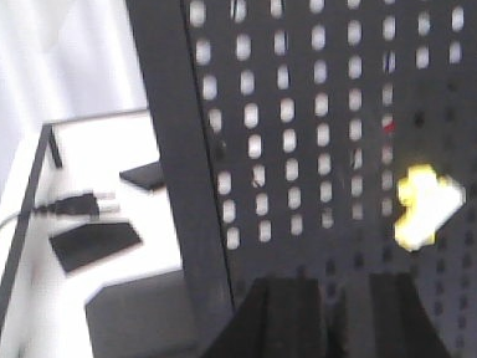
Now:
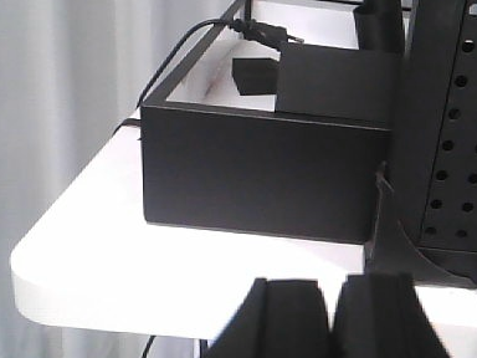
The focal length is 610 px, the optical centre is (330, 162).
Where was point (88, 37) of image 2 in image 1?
out of view
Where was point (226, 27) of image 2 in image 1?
[32, 215]
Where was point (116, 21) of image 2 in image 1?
out of view
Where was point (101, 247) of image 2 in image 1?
out of view
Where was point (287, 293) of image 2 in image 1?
on the gripper
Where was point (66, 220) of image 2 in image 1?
out of view
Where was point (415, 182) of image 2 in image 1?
out of view
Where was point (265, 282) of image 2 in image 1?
on the gripper
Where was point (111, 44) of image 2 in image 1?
out of view
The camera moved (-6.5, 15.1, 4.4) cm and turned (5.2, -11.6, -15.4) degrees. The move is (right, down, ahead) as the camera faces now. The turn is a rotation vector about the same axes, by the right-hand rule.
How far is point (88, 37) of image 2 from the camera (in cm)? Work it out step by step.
In image 1: out of view, so can't triangulate
Depth ≈ 100.8 cm
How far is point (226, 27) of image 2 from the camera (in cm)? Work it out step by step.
In image 1: (32, 215)
Lens distortion: small
With the camera's turn undone = (32, 215) rotated by (-5.2, 11.6, 15.4) degrees = (160, 205)
Disparity in y = 205 − 27 = 178 px
Pixels from centre = 205 − 162 = 43 px
Depth = (focal length × move down − pixels from centre × move ahead) ÷ disparity = (610 × 15.1 − 43 × 4.4) ÷ 178 = (9211 − 189.2) ÷ 178 = 9021.8 ÷ 178 = 50.7 cm
